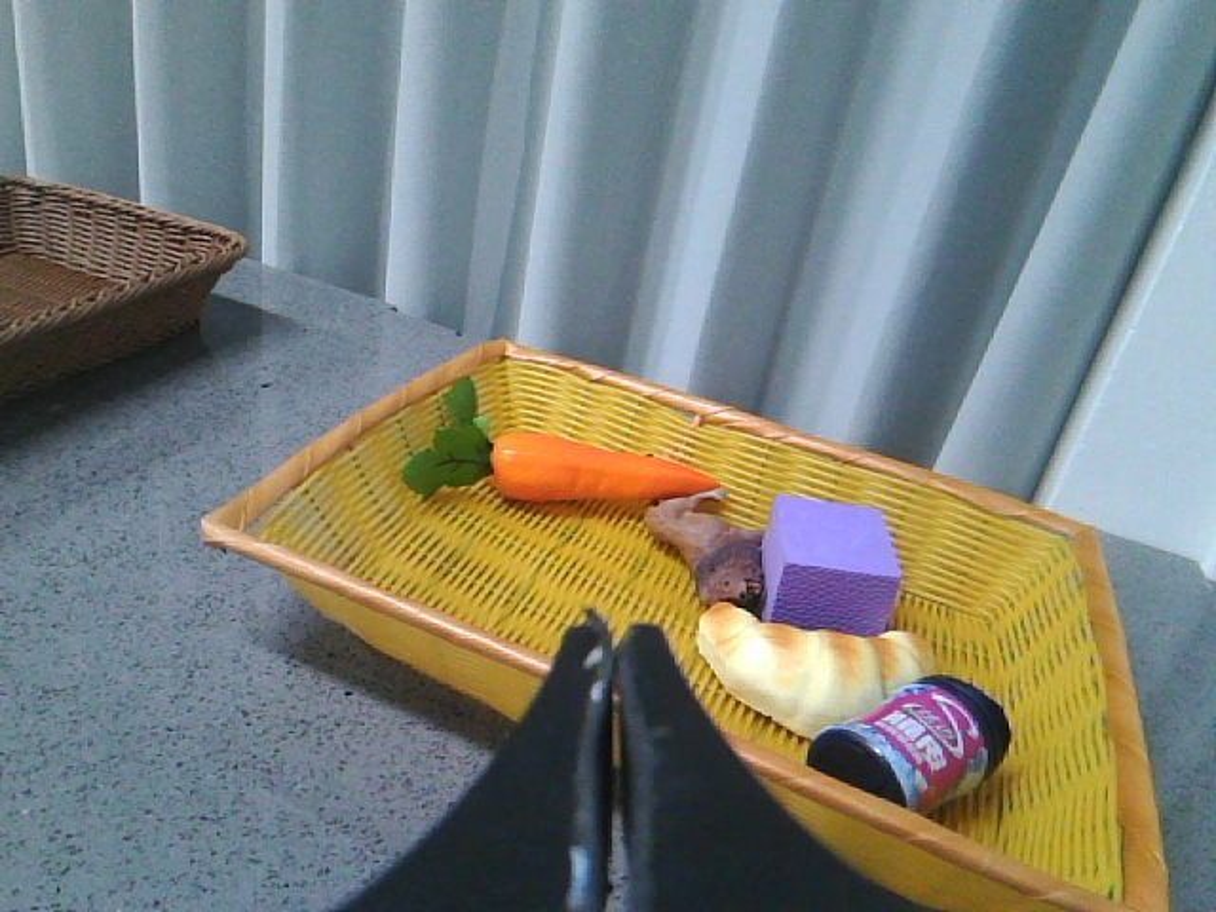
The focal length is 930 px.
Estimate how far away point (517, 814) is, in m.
0.074
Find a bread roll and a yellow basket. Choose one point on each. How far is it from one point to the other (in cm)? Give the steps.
Bread roll: at (812, 679), depth ≈ 41.9 cm
Yellow basket: at (466, 584), depth ≈ 48.8 cm
Difference in the image plane ≈ 17.0 cm
Depth difference = 48.8 − 41.9 = 6.9 cm
Straight-line distance = √(difference in the image plane² + depth difference²) = √(17.0² + 6.9²) = 18.3 cm
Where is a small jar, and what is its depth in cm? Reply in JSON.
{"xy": [922, 751], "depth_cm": 36.6}
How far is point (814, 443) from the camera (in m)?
0.572
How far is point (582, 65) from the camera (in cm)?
70.1
